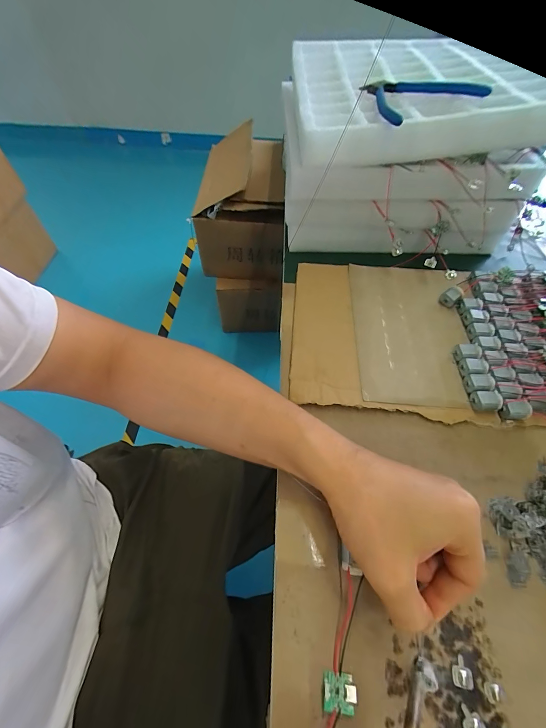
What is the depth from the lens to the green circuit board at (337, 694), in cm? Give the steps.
Edge pixels: (342, 672), (342, 716)
Physical span across the line of sight ~ 2.8 cm
Span in the image = 716 - 672 = 44 px
Focal length ~ 300 px
Depth = focal length * physical span / span in the image = 300 * 2.8 / 44 = 19.1 cm
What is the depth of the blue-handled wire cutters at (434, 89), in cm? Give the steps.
Edge pixels: (360, 90), (492, 90)
Physical span across the line of sight ~ 14.7 cm
Span in the image = 492 - 360 = 132 px
Depth = focal length * physical span / span in the image = 300 * 14.7 / 132 = 33.4 cm
